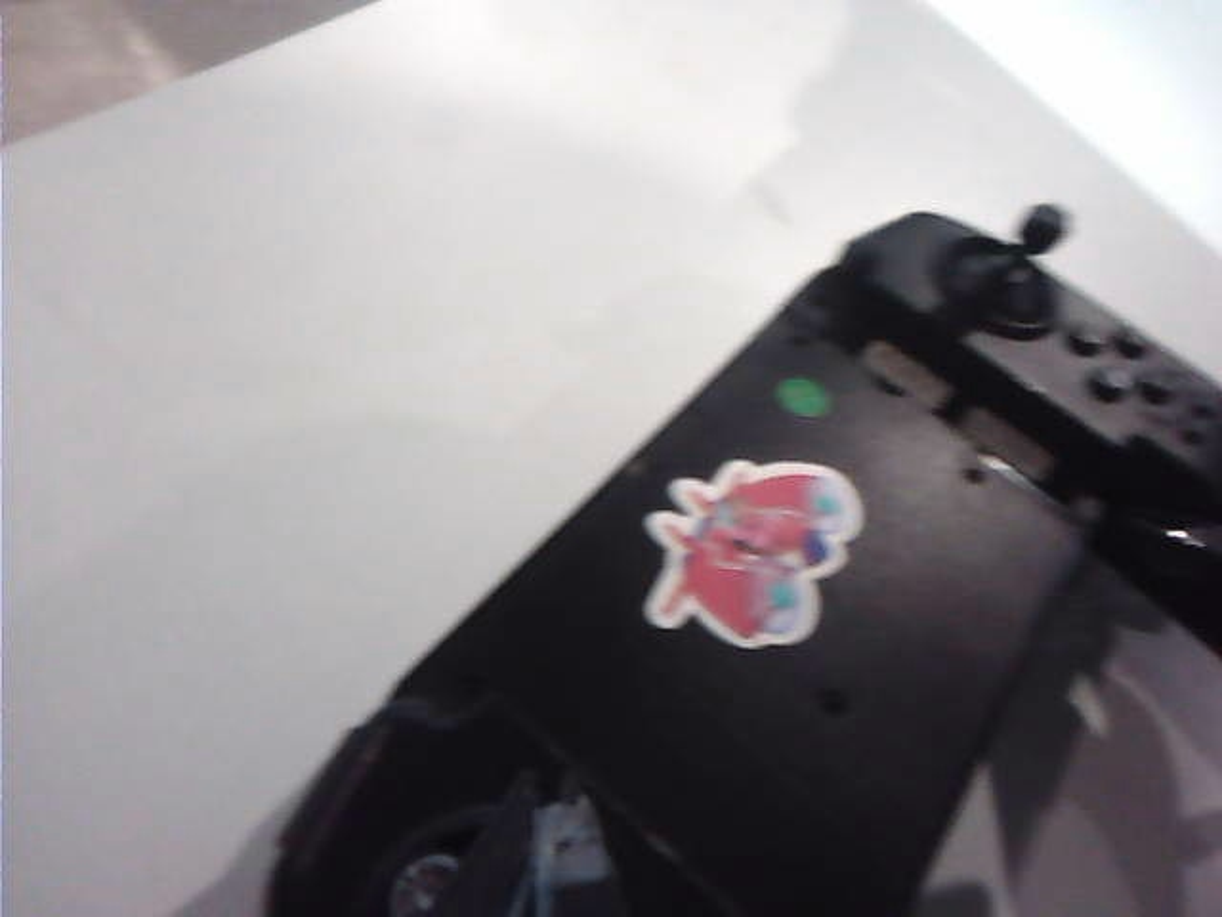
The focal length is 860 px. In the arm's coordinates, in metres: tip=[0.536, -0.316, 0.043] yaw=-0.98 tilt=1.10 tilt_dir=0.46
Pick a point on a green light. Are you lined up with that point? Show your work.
Green light: at (799, 392)
Spot straight below the gripper: (470, 889)
Error right in the picture ~ 0.057 m
Error up in the picture ~ 0.098 m
Picture right, in the arm's axes = (cos(yaw), sin(yaw)) = (cos(-0.98), sin(-0.98)) = (0.557, -0.830)
Picture up, in the arm's axes = (-sin(yaw), cos(yaw)) = (0.830, 0.557)
Move = error right * picture right + error up * picture up = 0.057 * (0.557, -0.830) + 0.098 * (0.830, 0.557) = (0.113, 0.007) m
Target = tip + move = (0.536, -0.316) + (0.113, 0.007) = (0.649, -0.309) m
Length of the move = sqrt(0.113**2 + 0.007**2) = 0.113 m
Lined up (within 0.02 m)? 0.113 >= 0.02, so no
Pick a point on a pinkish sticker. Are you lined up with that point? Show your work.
Pinkish sticker: at (757, 533)
Spot straight below the gripper: (470, 889)
Error right in the picture ~ 0.045 m
Error up in the picture ~ 0.061 m
Picture right, in the arm's axes = (cos(yaw), sin(yaw)) = (cos(-0.98), sin(-0.98)) = (0.557, -0.830)
Picture up, in the arm's axes = (-sin(yaw), cos(yaw)) = (0.830, 0.557)
Move = error right * picture right + error up * picture up = 0.045 * (0.557, -0.830) + 0.061 * (0.830, 0.557) = (0.076, -0.003) m
Target = tip + move = (0.536, -0.316) + (0.076, -0.003) = (0.612, -0.319) m
Length of the move = sqrt(0.076**2 + (-0.003)**2) = 0.076 m
Lined up (within 0.02 m)? 0.076 >= 0.02, so no
